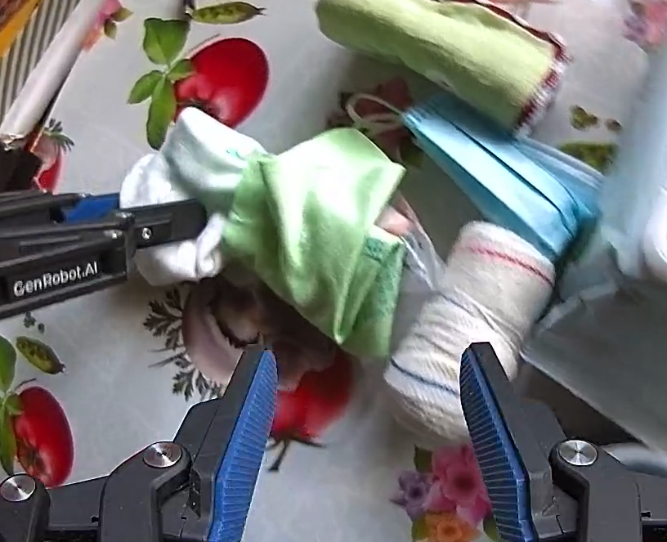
Tell me if the spot at (474, 426) is farther away than the spot at (394, 255). Yes or no?

No

Would you say the spot at (552, 463) sits under 2 inches away from the camera? Yes or no?

No

Which is closer to the camera if you compare the spot at (472, 29) and the spot at (348, 423)? Use a full sentence.

The spot at (472, 29) and the spot at (348, 423) differ in depth, and the closer of them is the spot at (472, 29).

Does the spot at (384, 140) or the spot at (266, 373) sit farther from the camera? Use a full sentence.

Of the pair the spot at (384, 140) and the spot at (266, 373), the one farther out is the spot at (384, 140).

Length of the straight line joining the spot at (394, 255) and the spot at (474, 426)? Use a full sentence.

The Euclidean distance from the spot at (394, 255) to the spot at (474, 426) measures 3.7 inches.

